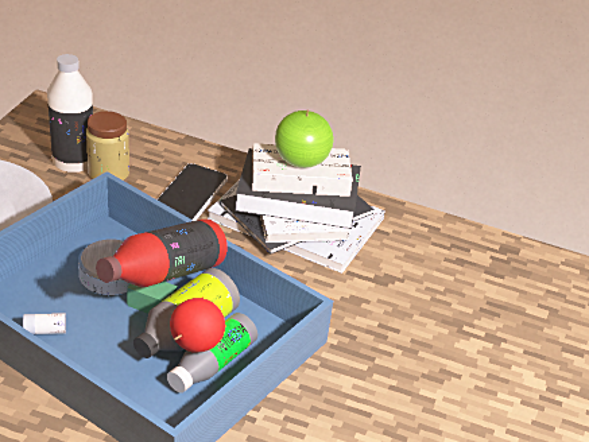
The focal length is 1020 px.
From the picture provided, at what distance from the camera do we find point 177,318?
1.223 meters

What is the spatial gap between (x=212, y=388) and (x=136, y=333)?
136mm

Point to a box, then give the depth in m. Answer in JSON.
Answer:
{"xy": [299, 178], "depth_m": 1.470}

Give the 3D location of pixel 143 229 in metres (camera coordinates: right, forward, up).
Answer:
(-0.215, 1.481, -0.013)

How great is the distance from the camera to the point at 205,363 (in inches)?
49.23

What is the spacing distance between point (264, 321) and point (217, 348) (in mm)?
123

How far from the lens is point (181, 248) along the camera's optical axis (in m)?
1.296

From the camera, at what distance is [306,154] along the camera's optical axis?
4.719 feet

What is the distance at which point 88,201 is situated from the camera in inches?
57.70

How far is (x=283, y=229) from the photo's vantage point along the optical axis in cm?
147.0

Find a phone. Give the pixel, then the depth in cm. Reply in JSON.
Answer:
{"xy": [193, 190], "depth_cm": 158.0}

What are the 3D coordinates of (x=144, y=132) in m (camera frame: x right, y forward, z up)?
(-0.244, 1.705, 0.143)

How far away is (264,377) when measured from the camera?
1.242 metres

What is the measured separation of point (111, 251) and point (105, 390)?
290 millimetres

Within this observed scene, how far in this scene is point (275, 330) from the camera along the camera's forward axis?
1361 millimetres

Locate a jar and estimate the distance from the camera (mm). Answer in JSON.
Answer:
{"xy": [108, 144], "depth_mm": 1535}

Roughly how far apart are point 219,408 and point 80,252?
1.272 ft
